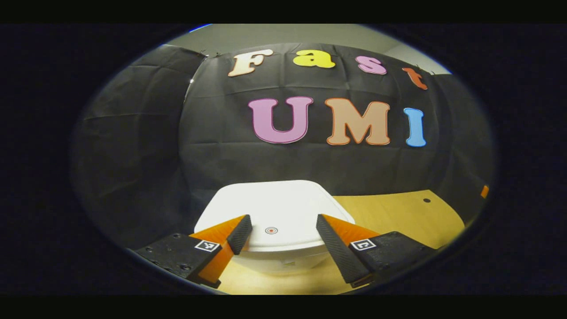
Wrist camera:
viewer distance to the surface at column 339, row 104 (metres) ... 0.582
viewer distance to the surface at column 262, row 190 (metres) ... 0.260
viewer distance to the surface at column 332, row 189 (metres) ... 0.727
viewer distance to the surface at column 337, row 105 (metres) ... 0.585
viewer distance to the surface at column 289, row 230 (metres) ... 0.153
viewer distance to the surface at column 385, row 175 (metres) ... 0.633
